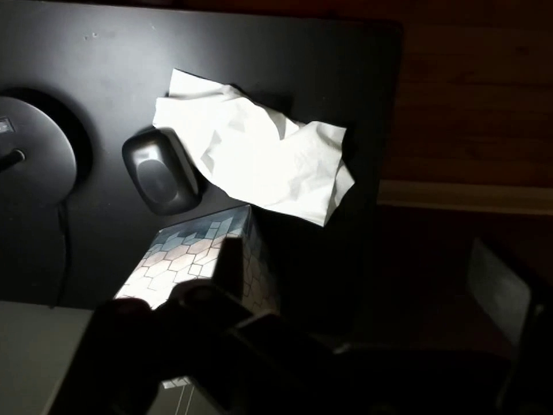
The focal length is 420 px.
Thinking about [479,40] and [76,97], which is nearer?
[76,97]

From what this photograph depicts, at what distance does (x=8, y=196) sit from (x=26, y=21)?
0.175m

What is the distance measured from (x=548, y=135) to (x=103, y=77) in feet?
3.491

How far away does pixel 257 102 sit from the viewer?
0.397m

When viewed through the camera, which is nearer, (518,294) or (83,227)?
(518,294)

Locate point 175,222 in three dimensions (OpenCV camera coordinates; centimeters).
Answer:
(-11.3, 1.7, 47.4)

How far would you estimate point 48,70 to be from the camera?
1.324 ft

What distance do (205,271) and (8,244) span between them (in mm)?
311

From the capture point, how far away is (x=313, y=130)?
395mm

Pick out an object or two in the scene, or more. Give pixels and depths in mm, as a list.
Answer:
- crumpled white sheet (260,149): 414 mm

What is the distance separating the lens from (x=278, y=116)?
39.8cm

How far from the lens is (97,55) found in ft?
1.289

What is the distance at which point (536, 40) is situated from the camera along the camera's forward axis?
0.949m

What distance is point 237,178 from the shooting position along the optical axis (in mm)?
434

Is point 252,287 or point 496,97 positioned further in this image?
point 496,97

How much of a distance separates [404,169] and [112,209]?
847mm

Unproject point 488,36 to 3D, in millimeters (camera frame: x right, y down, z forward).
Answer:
(475, -384, 952)

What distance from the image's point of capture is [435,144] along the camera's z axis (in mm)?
1092
